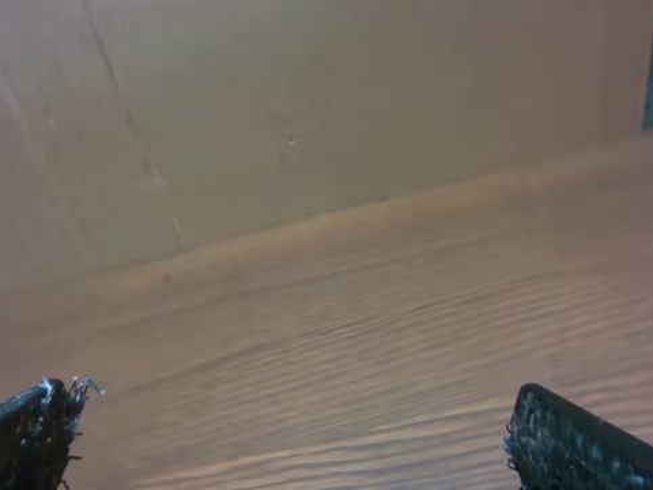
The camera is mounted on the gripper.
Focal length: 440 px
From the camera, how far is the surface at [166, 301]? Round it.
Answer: ~52 centimeters
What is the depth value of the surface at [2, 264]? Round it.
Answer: ~62 centimeters
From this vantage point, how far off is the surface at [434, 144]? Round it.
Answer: ~61 centimeters
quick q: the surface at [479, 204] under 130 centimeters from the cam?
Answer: Yep
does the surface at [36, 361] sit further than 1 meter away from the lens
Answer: Nope
